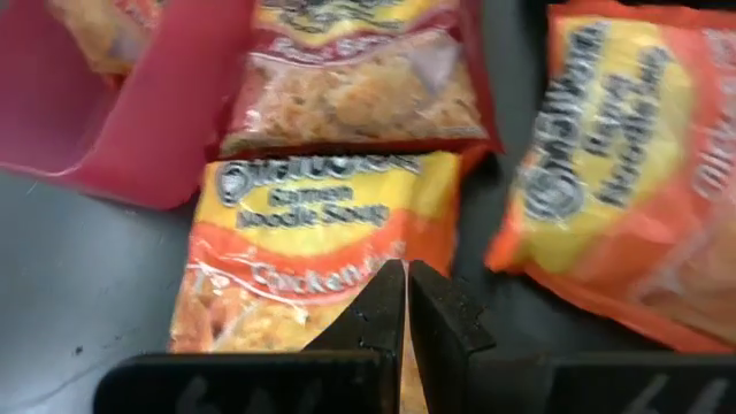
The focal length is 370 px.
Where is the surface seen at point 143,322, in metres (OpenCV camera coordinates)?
(-0.126, 0.062, 0.204)

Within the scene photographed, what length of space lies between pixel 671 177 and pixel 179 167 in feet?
0.723

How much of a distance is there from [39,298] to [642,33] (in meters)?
0.341

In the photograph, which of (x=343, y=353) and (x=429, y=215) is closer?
(x=343, y=353)

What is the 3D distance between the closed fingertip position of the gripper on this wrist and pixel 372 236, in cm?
3.6

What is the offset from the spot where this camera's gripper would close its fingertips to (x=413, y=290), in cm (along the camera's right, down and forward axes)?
(0.0, 0.0, -2.0)

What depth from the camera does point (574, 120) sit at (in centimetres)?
13.3

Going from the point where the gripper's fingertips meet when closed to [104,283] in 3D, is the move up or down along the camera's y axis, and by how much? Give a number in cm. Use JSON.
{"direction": "down", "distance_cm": 2.4}

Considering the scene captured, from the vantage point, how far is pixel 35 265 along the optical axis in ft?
0.777

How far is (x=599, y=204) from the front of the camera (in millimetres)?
123

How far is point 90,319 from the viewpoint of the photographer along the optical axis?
0.213 m

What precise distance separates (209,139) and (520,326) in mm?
197

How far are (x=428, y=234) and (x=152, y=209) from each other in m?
0.176

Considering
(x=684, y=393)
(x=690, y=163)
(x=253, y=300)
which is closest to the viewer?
(x=684, y=393)

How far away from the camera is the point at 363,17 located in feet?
0.591

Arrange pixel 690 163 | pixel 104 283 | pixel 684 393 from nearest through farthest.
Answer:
pixel 684 393, pixel 690 163, pixel 104 283

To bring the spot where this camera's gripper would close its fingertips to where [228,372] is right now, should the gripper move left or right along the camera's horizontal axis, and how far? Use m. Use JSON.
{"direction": "left", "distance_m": 0.024}

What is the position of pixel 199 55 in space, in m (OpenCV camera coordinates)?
(-0.094, -0.085, 0.203)

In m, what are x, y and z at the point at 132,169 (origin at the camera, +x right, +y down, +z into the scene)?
(-0.115, -0.020, 0.178)

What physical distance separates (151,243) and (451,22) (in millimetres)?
204

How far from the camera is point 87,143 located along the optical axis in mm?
251

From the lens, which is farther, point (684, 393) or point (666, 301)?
point (666, 301)

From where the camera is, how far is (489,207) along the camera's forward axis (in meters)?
0.176

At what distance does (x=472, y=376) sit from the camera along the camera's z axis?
56 mm

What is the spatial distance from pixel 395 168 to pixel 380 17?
81 mm

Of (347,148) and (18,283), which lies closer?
(347,148)

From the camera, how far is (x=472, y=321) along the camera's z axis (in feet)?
0.224
